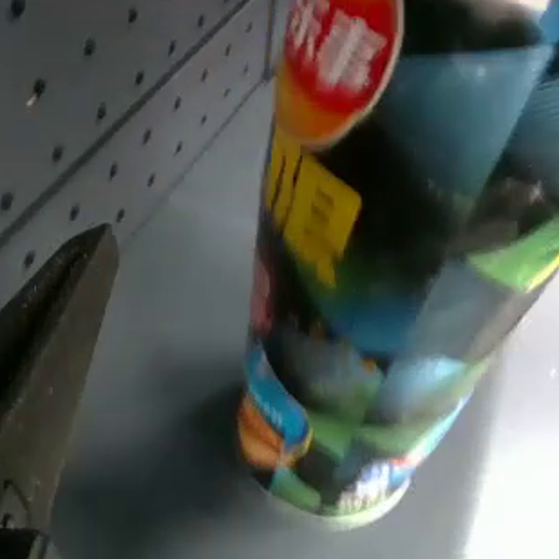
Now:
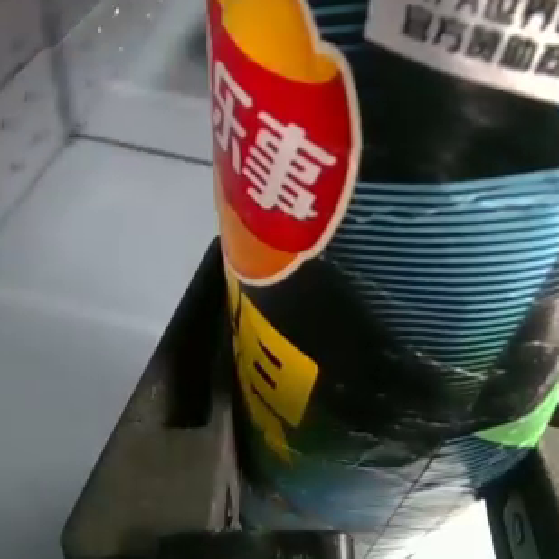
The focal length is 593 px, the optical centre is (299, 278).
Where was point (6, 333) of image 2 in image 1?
[216, 244]
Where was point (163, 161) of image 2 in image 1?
hidden
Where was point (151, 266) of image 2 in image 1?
hidden
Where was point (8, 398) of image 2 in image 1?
[219, 302]
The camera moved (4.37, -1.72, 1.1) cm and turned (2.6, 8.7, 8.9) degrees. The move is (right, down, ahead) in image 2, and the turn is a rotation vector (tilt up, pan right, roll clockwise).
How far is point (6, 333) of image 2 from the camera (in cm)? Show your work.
Match in image 1: (216, 244)
Lens distortion: small
Without the rotation = (216, 244) rotated by (-2.6, -8.7, -8.9) degrees = (120, 291)
Shift in x = 120 - 6 = 114 px
Pixels from centre = 120 - 299 = -179 px
Depth = (focal length × move right - pixels from centre × move ahead) / shift = (593 × 4.37 - (-179) × 1.1) / 114 = (2591.41 - (-196.9)) / 114 = 2788.31 / 114 = 24.5 cm
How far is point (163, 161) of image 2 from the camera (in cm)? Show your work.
Match in image 1: hidden, so can't triangulate
Depth by eye ≈ 33.6 cm
